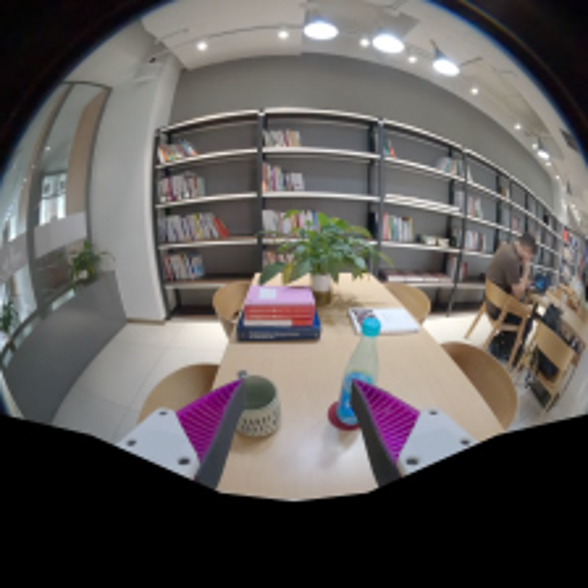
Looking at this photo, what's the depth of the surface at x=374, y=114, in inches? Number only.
69.4
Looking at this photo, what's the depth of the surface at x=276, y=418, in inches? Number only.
14.9
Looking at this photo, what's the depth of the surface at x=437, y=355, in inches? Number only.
23.3
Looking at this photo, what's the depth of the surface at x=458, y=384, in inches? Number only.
18.2
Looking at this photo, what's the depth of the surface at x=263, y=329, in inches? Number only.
26.6
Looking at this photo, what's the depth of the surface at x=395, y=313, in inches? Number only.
32.3
